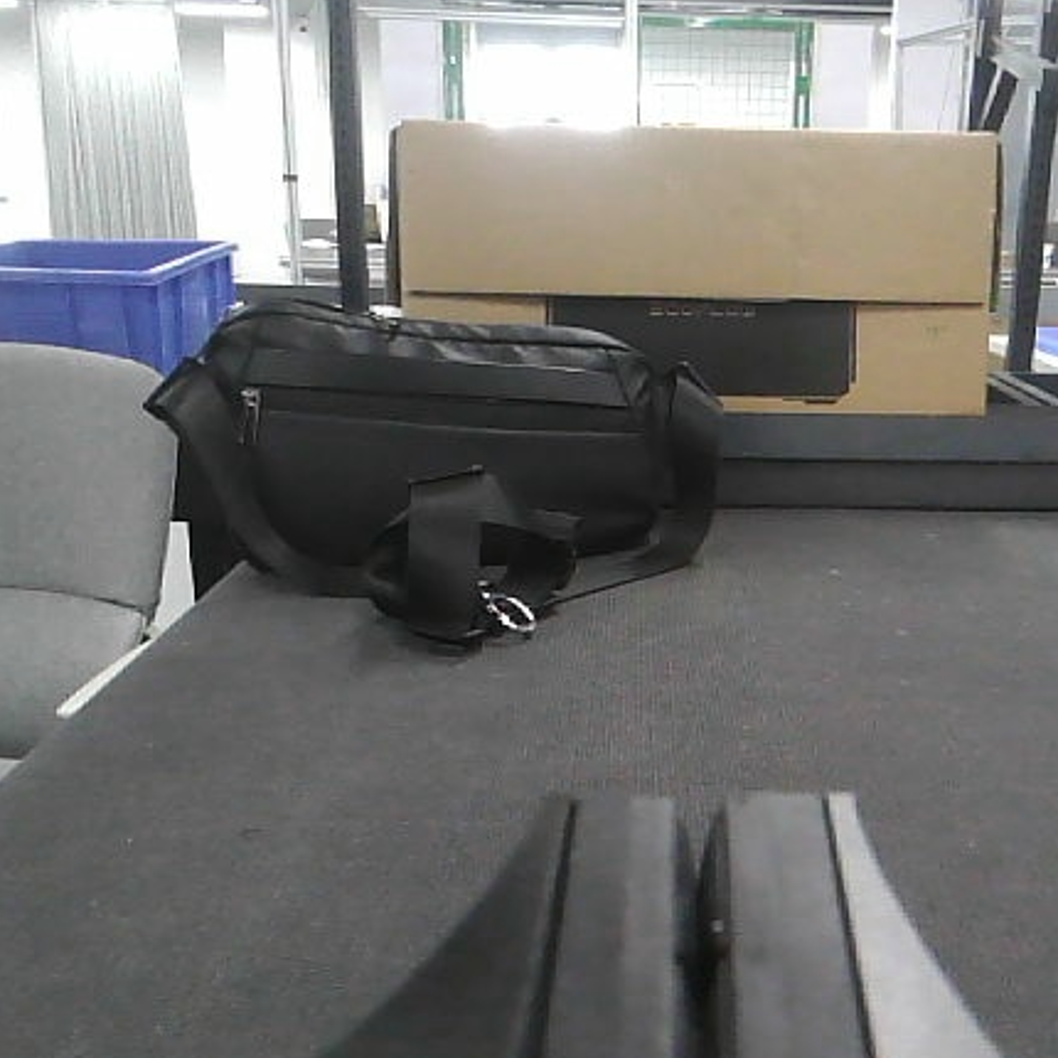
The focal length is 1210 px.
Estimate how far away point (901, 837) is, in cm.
46.3
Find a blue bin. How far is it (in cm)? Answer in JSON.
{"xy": [148, 301], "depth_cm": 140.5}
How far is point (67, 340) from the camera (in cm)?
140.2
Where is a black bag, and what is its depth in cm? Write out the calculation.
Location: (350, 453)
Edge pixels: (188, 454), (712, 504)
Apparent size = √((712 − 188)² + (504 − 454)²) = 526 px
Physical size ≈ 32.5 cm
Distance = focal length × physical size ÷ apparent size = 1210 × 32.5 ÷ 526 = 74.8 cm
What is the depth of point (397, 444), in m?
0.76
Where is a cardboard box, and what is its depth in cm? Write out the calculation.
Location: (739, 249)
Edge pixels: (397, 262), (992, 275)
Apparent size = √((992 − 397)² + (275 − 262)²) = 595 px
Physical size ≈ 44.5 cm
Distance = focal length × physical size ÷ apparent size = 1210 × 44.5 ÷ 595 = 90.5 cm
